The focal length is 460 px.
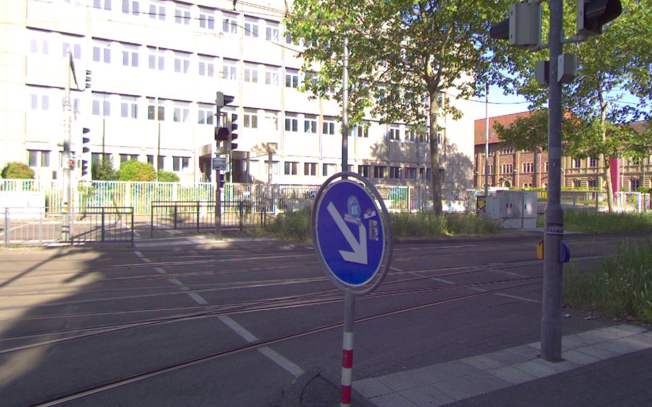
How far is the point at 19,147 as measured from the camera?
3880cm

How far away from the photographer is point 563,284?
6.42 m

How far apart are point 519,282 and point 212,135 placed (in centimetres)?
3383

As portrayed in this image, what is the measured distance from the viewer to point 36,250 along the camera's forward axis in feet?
36.2

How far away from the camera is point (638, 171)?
218 ft

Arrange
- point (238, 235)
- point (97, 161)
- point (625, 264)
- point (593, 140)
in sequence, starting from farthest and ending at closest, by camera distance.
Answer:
point (97, 161) → point (593, 140) → point (238, 235) → point (625, 264)

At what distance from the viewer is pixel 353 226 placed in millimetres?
2507

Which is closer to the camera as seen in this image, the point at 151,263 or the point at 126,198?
the point at 151,263

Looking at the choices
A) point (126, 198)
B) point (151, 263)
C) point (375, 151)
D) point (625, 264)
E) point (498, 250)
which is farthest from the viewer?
point (375, 151)

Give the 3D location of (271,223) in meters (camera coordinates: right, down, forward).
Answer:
(-1.77, 0.61, 15.22)

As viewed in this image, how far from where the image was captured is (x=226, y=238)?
13264mm

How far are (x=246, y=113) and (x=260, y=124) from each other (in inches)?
200

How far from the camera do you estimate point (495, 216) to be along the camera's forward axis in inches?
731

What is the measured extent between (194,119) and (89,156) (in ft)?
32.7

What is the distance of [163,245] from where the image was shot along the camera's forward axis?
39.5 ft

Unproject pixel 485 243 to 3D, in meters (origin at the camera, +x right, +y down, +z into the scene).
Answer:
(4.83, 1.16, 13.99)

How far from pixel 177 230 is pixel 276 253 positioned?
4.82m

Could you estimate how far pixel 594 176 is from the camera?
7192 centimetres

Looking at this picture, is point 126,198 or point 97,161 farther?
point 97,161

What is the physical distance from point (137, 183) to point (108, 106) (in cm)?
1396

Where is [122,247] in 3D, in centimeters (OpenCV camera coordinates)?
(-499, 104, 1146)

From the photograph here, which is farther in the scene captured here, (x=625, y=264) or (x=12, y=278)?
(x=12, y=278)

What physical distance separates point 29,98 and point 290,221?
40.4m
